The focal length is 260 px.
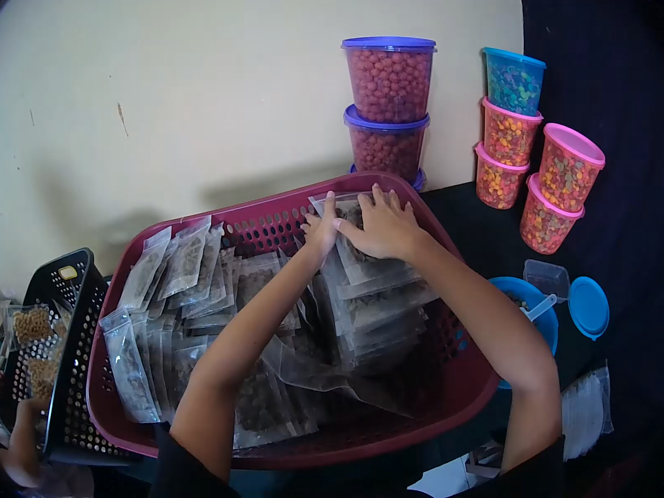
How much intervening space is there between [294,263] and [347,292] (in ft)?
0.243

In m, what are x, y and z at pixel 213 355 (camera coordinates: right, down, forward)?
(-0.113, 0.104, 0.211)

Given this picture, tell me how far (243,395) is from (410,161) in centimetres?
57.7

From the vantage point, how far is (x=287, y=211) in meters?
0.478

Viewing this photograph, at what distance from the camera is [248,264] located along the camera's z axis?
49.5 cm

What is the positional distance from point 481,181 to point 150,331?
990 mm

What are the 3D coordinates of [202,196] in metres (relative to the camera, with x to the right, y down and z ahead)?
(-0.443, -0.178, 0.779)

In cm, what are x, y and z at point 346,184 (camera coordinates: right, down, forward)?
(2.7, -11.6, 45.2)

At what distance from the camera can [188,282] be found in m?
0.334

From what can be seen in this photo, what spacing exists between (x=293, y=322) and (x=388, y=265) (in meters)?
0.196

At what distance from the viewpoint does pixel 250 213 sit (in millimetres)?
463

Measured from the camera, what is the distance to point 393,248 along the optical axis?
0.262 meters

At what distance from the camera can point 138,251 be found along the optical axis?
1.291 feet

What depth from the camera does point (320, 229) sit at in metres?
0.349

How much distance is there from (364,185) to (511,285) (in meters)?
0.341

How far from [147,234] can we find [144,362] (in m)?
0.259

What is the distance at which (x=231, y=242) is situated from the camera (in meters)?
0.494

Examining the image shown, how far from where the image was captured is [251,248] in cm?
51.5
